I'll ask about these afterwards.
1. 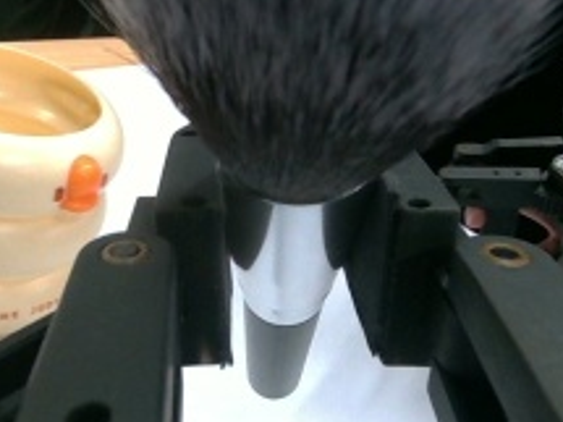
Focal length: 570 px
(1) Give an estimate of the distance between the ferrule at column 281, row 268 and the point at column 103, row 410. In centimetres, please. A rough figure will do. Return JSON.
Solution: {"estimate_cm": 5}
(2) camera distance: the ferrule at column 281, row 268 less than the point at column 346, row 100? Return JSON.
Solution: {"estimate": false}
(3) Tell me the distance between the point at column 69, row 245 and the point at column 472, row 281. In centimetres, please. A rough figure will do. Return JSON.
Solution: {"estimate_cm": 19}
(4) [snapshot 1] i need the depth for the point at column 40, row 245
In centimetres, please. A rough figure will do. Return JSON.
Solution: {"estimate_cm": 22}
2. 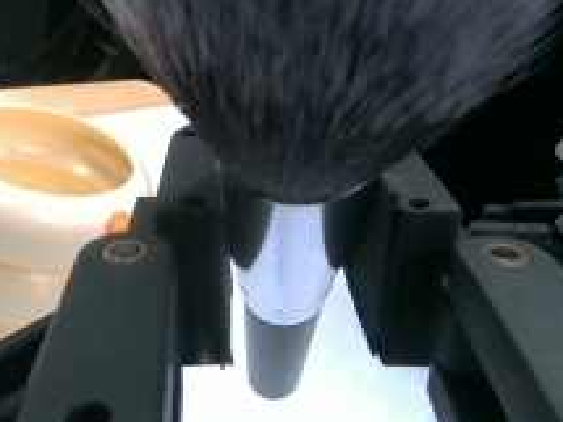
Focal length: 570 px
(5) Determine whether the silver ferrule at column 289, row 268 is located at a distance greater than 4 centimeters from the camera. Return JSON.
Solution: {"estimate": true}
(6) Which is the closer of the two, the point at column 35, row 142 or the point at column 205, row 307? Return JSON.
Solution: {"estimate": "point at column 205, row 307"}
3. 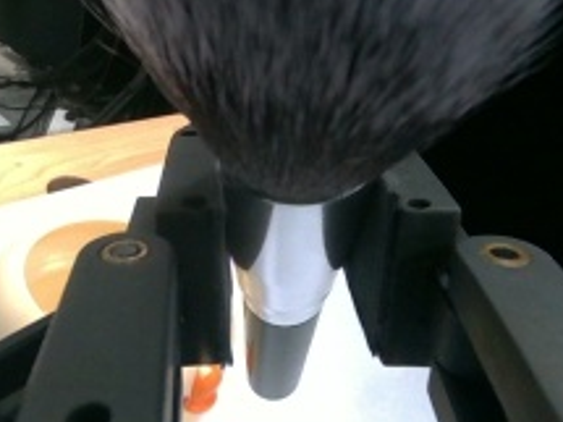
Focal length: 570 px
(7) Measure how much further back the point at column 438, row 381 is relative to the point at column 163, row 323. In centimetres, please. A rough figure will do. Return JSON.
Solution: {"estimate_cm": 2}
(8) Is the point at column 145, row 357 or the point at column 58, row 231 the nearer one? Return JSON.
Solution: {"estimate": "point at column 145, row 357"}
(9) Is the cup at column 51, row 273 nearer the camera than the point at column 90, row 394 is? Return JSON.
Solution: {"estimate": false}
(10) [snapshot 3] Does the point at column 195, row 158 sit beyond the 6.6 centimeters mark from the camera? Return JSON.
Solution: {"estimate": true}
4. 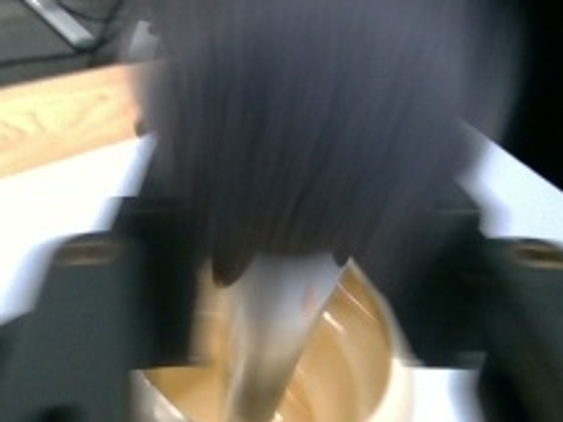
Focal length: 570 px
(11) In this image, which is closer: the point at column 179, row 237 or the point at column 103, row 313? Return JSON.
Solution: {"estimate": "point at column 103, row 313"}
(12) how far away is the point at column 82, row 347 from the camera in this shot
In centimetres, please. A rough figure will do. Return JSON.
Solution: {"estimate_cm": 6}
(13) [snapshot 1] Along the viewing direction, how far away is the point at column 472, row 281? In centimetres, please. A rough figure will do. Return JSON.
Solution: {"estimate_cm": 8}
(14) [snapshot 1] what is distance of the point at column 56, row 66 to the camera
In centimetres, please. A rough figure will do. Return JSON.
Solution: {"estimate_cm": 26}
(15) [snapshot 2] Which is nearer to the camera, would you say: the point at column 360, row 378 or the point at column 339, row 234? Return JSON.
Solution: {"estimate": "point at column 339, row 234"}
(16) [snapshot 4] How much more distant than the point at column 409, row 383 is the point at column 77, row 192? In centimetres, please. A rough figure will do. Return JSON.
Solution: {"estimate_cm": 14}
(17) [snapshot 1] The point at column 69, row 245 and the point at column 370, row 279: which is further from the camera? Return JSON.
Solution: {"estimate": "point at column 69, row 245"}
